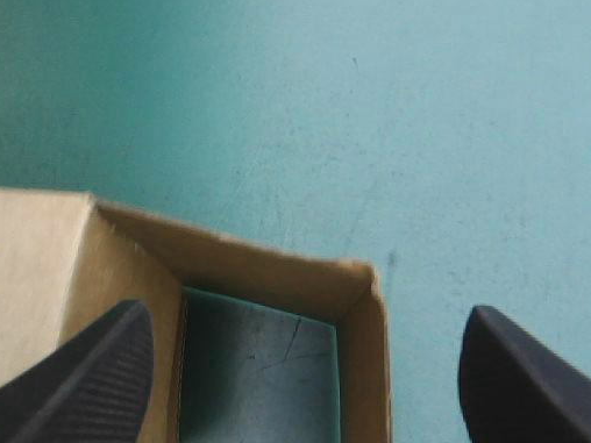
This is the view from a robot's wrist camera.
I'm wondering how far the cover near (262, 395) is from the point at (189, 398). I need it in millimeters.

About 45 millimeters.

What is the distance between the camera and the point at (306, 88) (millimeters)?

408 millimeters from the camera.

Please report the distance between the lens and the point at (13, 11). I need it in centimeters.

Estimated at 42.3 centimeters.

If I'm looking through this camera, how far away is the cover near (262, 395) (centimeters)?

36.4 centimeters, roughly.

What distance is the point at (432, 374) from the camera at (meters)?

The depth is 0.363 meters.

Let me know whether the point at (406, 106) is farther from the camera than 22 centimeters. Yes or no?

yes

